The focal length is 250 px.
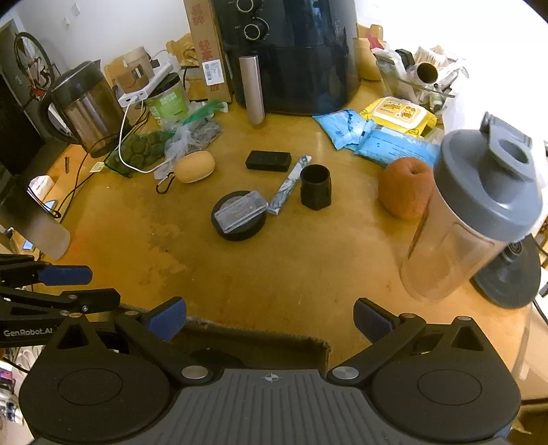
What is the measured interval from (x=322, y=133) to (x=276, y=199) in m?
0.180

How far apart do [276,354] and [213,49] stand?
1.851ft

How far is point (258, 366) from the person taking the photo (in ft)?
0.796

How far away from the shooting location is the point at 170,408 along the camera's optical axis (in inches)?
1.61

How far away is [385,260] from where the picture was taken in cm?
28.5

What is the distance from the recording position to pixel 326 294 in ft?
0.912

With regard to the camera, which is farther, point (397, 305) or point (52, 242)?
point (52, 242)

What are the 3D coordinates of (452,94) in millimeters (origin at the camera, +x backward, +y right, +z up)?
(-314, 318, 252)

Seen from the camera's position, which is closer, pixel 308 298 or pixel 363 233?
pixel 308 298

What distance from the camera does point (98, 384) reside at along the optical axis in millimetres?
42

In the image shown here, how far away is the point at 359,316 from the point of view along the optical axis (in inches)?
4.80

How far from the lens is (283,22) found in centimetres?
30.4

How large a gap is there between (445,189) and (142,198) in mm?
455

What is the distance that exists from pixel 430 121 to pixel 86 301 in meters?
0.511

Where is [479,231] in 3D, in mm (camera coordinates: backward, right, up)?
(-122, 130, 4)

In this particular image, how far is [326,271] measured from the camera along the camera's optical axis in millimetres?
293

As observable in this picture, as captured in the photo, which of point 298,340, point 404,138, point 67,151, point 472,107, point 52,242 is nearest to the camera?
point 298,340

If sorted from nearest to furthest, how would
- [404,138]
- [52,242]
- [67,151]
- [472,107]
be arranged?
[472,107], [404,138], [52,242], [67,151]

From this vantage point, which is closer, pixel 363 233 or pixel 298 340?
pixel 298 340

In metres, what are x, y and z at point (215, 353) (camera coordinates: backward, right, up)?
(-0.221, -0.052, -0.108)

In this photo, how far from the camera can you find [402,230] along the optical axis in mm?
301

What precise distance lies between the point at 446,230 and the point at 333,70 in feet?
1.217

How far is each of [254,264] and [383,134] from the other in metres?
0.274
